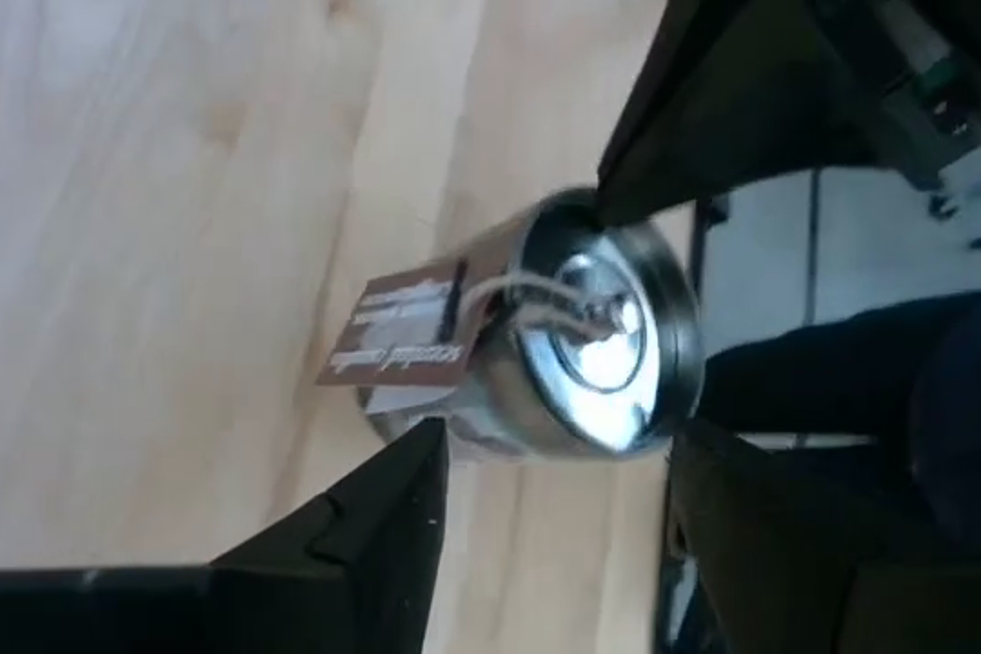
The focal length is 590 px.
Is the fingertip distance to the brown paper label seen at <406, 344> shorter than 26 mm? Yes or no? no
